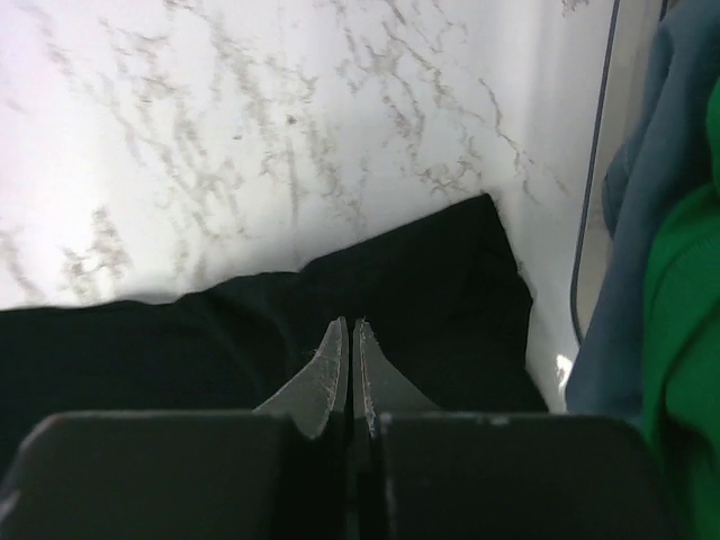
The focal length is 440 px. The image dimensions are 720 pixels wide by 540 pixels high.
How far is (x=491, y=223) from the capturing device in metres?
0.23

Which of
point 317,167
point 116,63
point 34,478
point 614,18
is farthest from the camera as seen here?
point 116,63

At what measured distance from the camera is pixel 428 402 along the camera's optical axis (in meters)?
0.08

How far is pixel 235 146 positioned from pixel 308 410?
0.752 feet

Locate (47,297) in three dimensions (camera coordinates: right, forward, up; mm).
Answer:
(-245, 344, -21)

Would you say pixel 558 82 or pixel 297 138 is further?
pixel 297 138

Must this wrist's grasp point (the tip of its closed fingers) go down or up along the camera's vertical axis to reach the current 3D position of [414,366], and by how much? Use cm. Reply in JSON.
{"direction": "down", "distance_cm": 3.1}

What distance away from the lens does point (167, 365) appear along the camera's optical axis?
306 mm

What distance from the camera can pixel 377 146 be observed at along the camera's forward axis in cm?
24.4

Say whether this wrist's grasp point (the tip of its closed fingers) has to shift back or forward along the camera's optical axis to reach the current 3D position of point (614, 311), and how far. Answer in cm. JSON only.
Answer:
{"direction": "back", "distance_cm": 2.6}

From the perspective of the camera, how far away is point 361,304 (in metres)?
0.25

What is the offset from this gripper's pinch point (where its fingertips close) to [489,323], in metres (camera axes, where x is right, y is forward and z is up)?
(0.072, 0.084, -0.007)

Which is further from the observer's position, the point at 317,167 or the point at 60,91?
the point at 60,91

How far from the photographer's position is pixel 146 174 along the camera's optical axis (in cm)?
29.6

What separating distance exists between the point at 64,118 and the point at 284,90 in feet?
0.57

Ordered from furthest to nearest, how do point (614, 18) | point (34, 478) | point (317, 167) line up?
point (317, 167), point (614, 18), point (34, 478)

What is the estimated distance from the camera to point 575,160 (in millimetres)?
214

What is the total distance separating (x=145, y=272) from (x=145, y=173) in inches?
2.70

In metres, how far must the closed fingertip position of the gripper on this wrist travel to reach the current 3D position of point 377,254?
0.10

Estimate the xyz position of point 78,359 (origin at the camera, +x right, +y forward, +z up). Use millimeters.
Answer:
(-217, 337, -68)

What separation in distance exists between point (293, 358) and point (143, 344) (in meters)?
0.12

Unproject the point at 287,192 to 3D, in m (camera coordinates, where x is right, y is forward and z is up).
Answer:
(-0.042, 0.266, 0.047)

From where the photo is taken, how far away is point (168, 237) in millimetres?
298

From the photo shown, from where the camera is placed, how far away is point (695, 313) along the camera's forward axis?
0.09 meters

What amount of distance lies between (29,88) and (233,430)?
1.287ft

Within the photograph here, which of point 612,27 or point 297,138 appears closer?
point 612,27

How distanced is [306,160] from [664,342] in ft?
0.67
